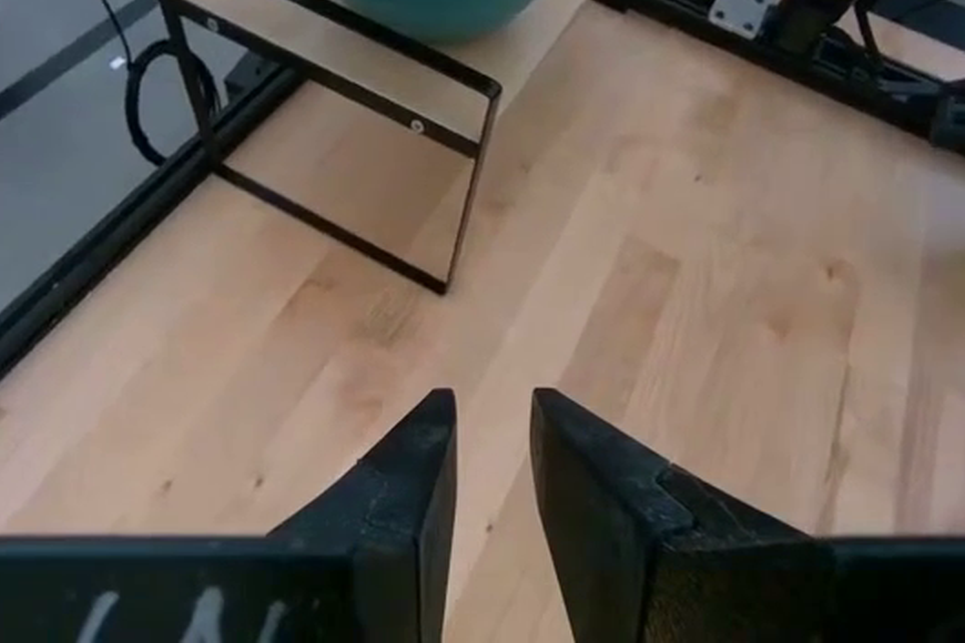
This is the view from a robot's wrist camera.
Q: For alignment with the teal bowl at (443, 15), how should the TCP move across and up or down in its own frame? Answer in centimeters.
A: left 1.2 cm; up 9.7 cm
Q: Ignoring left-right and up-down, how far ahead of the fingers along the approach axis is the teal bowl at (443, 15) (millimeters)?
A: 221 mm
